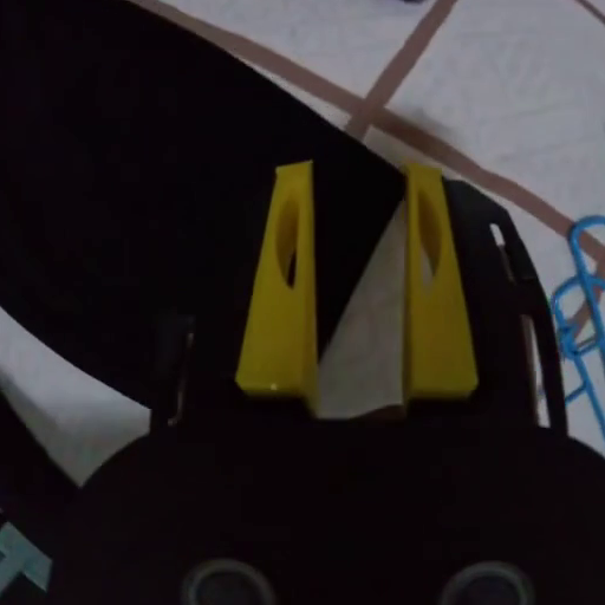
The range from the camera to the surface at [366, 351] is 0.173 m.
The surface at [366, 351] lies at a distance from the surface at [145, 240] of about 0.137 m.
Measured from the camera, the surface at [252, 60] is 0.150 m away.
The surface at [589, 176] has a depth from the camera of 0.143 m.
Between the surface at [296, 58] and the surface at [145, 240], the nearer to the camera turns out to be the surface at [296, 58].
